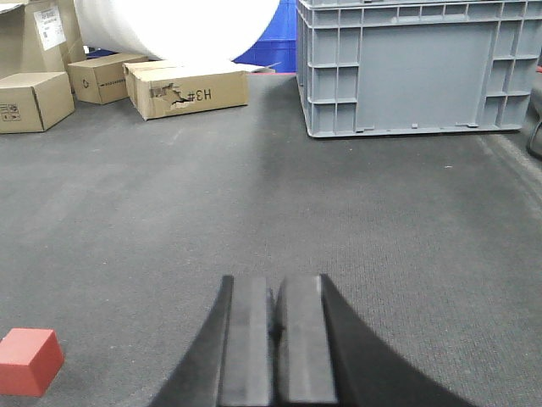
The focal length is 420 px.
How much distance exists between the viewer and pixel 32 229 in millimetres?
545

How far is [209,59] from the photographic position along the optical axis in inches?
42.96

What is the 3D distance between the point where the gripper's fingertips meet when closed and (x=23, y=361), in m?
0.274

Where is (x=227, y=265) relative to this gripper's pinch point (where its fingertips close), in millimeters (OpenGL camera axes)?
(-48, -54, -337)

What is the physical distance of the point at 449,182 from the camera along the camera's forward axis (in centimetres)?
60.5

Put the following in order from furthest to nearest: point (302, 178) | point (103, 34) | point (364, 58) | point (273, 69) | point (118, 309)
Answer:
point (273, 69), point (103, 34), point (364, 58), point (302, 178), point (118, 309)

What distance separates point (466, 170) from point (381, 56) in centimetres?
23.5

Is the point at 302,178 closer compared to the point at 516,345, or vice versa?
the point at 516,345

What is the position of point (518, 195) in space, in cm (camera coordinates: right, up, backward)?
(32.9, -0.8, -56.3)

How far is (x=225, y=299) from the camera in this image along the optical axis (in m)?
0.100

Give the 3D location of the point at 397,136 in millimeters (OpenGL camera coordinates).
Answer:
(231, 96, -770)

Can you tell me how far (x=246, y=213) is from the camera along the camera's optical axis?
55.8 centimetres

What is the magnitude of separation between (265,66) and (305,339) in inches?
58.79

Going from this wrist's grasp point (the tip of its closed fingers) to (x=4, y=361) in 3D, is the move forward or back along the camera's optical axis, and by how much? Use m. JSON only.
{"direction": "forward", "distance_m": 0.183}

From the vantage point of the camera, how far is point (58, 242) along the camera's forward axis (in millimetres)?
516

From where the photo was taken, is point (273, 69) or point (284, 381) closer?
point (284, 381)

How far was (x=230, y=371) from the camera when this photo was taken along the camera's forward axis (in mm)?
76

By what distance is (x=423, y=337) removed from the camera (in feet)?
1.168

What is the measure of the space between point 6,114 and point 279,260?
0.712m

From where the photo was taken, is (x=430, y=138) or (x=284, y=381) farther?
(x=430, y=138)

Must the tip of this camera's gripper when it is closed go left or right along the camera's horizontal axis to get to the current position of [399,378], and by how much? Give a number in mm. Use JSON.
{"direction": "right", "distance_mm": 22}

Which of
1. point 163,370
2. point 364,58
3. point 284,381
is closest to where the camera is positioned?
point 284,381

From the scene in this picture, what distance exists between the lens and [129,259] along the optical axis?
0.475 meters

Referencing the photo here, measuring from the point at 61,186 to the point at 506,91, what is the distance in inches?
29.61

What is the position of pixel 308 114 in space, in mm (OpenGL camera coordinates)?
(73, 146, -822)

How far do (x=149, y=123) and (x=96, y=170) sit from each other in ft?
0.776

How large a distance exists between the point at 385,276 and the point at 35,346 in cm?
31.5
